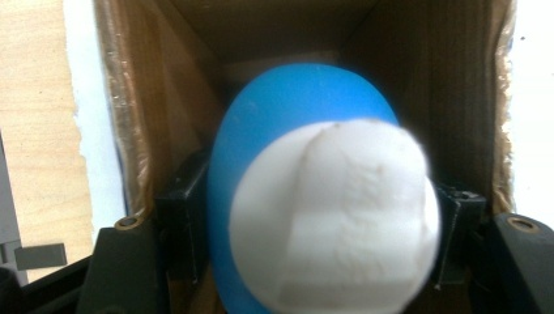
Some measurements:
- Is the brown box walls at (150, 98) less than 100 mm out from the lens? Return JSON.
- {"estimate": true}
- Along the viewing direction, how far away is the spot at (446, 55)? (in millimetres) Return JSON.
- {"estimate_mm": 86}
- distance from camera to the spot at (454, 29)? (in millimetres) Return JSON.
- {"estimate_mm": 81}
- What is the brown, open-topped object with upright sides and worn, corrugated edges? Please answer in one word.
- Box
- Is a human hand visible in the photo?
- No, none is visible.
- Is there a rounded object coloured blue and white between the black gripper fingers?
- Yes, there is.
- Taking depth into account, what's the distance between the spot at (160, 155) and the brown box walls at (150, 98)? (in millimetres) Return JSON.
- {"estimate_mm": 19}
